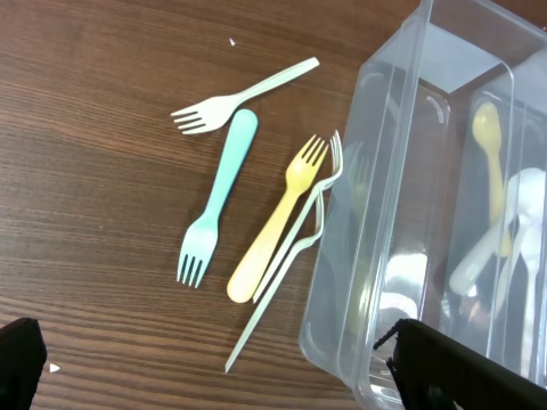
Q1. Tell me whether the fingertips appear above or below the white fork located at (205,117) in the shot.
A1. below

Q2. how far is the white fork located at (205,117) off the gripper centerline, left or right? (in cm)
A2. left: 1.2 cm

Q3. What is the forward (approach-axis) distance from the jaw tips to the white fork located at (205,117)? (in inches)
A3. about 9.6 in

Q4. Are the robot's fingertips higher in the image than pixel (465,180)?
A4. no

